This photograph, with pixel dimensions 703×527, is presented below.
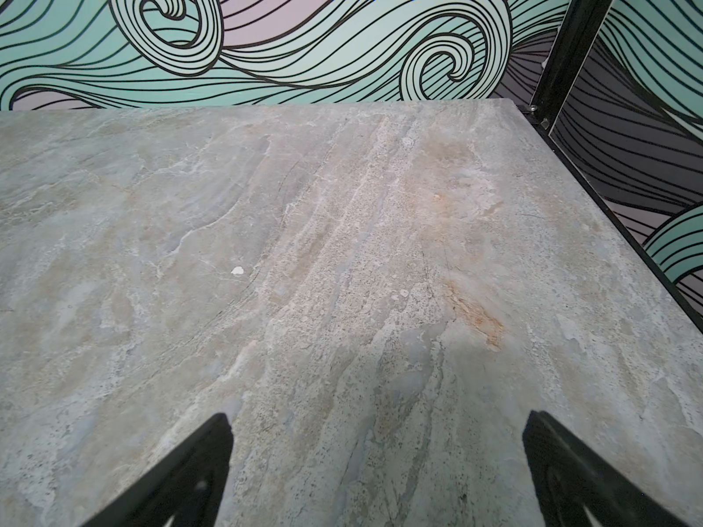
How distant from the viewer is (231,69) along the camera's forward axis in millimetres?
385

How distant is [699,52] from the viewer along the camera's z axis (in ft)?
0.736

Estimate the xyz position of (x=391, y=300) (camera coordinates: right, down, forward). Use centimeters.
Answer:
(2.9, 2.4, 20.6)

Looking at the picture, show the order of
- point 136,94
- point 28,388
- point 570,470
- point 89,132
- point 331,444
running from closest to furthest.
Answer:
point 570,470, point 331,444, point 28,388, point 89,132, point 136,94

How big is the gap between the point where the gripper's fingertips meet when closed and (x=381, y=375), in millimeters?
82

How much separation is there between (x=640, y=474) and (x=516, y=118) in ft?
1.149

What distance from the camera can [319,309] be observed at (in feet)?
0.671

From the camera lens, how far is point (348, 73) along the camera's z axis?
1.272ft

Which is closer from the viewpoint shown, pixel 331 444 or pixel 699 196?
pixel 331 444

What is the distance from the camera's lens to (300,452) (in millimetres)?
155

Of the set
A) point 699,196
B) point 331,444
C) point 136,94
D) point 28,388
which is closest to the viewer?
point 331,444

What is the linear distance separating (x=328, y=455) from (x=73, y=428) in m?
0.135

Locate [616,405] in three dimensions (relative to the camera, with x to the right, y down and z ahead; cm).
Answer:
(15.1, 7.6, 15.7)

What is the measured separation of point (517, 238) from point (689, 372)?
0.129m

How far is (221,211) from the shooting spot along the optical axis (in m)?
0.268

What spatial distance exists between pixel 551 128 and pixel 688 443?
39.8cm

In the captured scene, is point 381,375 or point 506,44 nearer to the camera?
point 381,375

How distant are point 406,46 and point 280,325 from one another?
0.359 m

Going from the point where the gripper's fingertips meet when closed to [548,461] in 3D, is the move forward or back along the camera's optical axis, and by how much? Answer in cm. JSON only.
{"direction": "back", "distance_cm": 1.7}

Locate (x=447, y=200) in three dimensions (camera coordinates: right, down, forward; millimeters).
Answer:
(89, -55, 266)

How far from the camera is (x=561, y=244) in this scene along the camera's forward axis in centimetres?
22.8

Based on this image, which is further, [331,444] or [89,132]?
[89,132]

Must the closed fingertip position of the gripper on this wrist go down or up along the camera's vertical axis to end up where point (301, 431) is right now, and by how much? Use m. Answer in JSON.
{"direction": "down", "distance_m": 0.034}

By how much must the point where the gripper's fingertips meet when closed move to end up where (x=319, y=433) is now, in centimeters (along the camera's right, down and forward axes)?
(-2.4, 3.5, 6.5)

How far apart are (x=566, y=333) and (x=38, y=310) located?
0.348 m

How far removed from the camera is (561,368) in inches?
6.73

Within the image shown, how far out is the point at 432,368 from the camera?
176 mm
